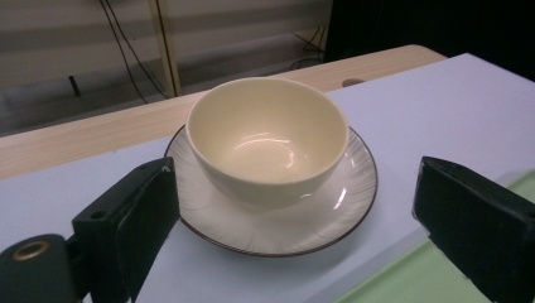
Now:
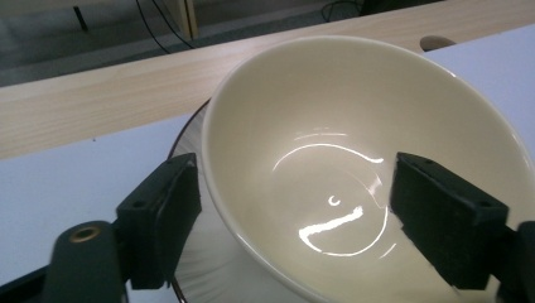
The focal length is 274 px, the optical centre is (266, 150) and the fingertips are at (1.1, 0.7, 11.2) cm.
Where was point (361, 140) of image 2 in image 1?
[282, 134]
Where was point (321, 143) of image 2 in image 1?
[257, 137]
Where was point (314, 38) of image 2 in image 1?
[246, 77]
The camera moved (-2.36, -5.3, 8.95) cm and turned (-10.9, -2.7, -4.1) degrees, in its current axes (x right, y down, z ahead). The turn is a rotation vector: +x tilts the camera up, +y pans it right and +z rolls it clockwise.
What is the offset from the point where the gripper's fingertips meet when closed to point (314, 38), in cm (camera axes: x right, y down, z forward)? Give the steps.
Same point in image 1: (246, 77)
Lens distortion: small
With the camera's turn undone = (246, 77) rotated by (10.9, 2.7, 4.1) degrees = (266, 17)
Parallax in x = 266 - 314 = -48 px
Pixels from centre = 266 - 266 = 0 px
Depth = (focal length * move right - pixels from centre * move ahead) / parallax = (274 * (-2.36) - 0 * 8.95) / (-48) = (-646.64 - 0) / (-48) = -646.64 / (-48) = 13.5 cm
Right of the camera = (x - centre x) * depth / focal length = (314 - 266) * 13.5 / 274 = 2.4 cm
Down from the camera = (y - centre y) * depth / focal length = (38 - 150) * 13.5 / 274 = -5.5 cm
Offset = (right, down, depth) - fingertips = (2.4, -5.5, 13.5) - (1.1, 0.7, 11.2) = (1.3, -6.2, 2.3) cm
Between the fingers? no
